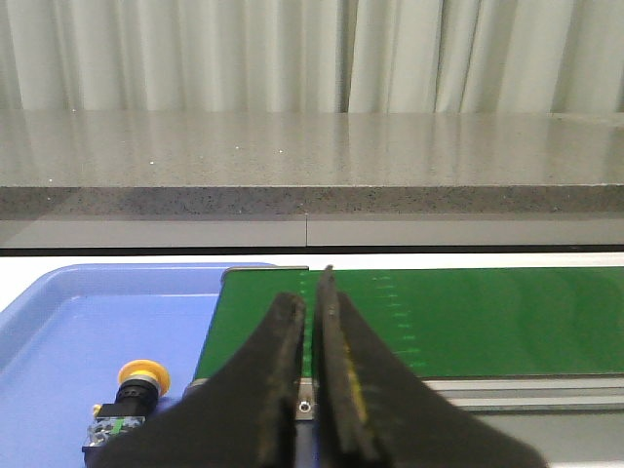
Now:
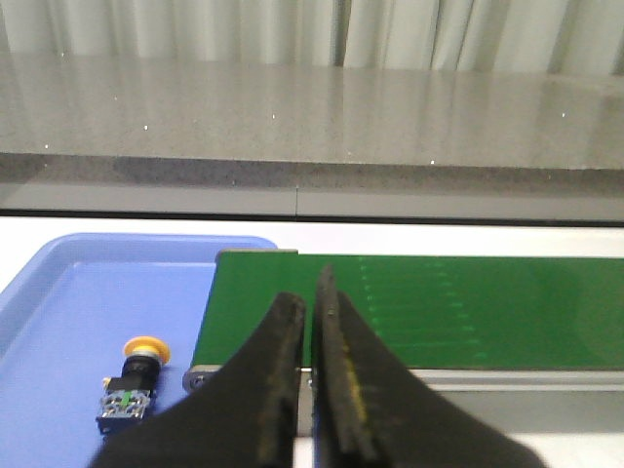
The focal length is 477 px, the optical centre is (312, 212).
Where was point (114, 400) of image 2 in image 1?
[104, 428]
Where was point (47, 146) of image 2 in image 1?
[51, 180]
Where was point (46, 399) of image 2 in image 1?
[31, 431]
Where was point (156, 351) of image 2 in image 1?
[154, 376]
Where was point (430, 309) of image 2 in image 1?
[457, 319]
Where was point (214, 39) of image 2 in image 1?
[220, 90]
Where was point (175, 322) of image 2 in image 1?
[177, 350]
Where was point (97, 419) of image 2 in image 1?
[84, 449]
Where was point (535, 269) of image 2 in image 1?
[568, 278]
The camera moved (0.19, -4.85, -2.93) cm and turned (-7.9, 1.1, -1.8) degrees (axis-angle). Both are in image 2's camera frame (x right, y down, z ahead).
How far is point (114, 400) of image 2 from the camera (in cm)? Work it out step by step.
In image 1: (104, 428)
Lens distortion: small
Corrected for the turn = (104, 428) rotated by (7.9, -1.1, 1.8) degrees = (98, 348)
Shift in y = 348 - 400 = -52 px
Pixels from centre = 348 - 212 = 136 px
Depth = (focal length · move down - pixels from centre · move ahead) / shift = (477 · (-4.85) - 136 · (-2.93)) / (-52) = (-2313.45 - (-398.48)) / (-52) = -1914.97 / (-52) = 36.8 cm
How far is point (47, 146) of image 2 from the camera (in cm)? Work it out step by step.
In image 1: (51, 180)
Lens distortion: small
Corrected for the turn = (51, 180) rotated by (7.9, -1.1, 1.8) degrees = (36, 103)
Shift in y = 103 - 146 = -43 px
Pixels from centre = 103 - 212 = -109 px
Depth = (focal length · move down - pixels from centre · move ahead) / shift = (477 · (-4.85) - (-109) · (-2.93)) / (-43) = (-2313.45 - 319.37) / (-43) = -2632.82 / (-43) = 61.2 cm
